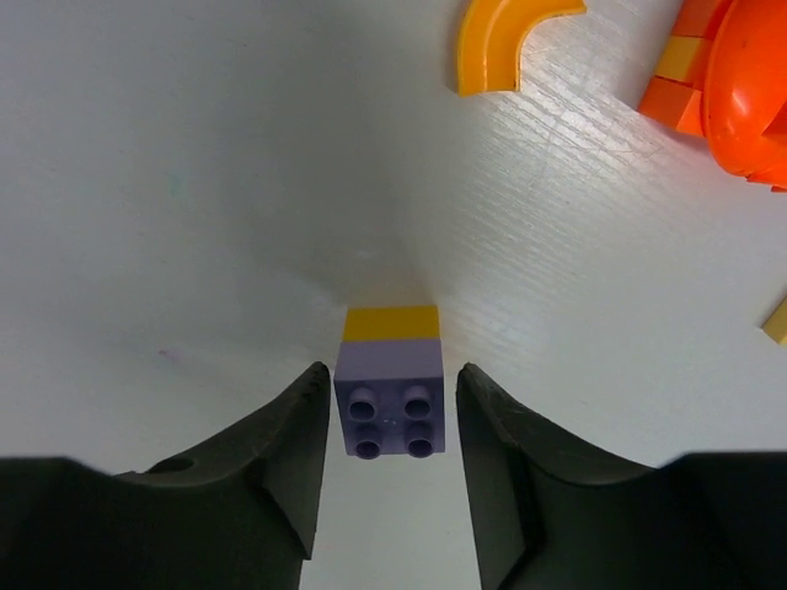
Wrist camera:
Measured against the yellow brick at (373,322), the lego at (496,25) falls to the right in the image.
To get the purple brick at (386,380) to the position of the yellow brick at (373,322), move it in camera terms 0.5 centimeters to the left, 1.5 centimeters up and 2.6 centimeters forward.
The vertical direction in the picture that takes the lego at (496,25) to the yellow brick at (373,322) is down.
